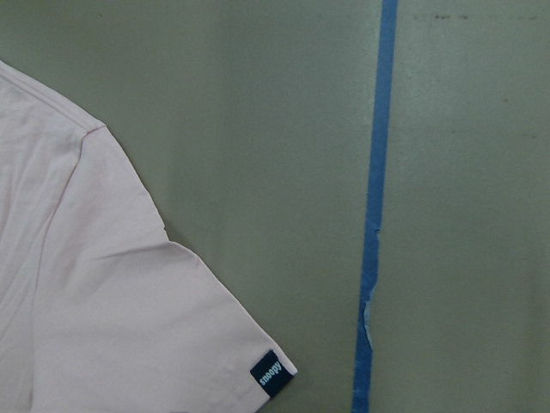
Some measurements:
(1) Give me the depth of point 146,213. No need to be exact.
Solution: Roughly 0.27 m.
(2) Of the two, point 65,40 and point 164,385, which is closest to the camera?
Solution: Point 164,385.
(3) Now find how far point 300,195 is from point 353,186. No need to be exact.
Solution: Roughly 0.03 m.
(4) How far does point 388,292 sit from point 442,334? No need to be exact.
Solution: Roughly 0.04 m.
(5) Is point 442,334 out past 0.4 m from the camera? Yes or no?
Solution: No.
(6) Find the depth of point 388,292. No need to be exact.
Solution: Roughly 0.24 m.
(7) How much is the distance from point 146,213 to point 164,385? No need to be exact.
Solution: Roughly 0.11 m.
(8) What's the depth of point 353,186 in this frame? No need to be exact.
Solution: Roughly 0.25 m.
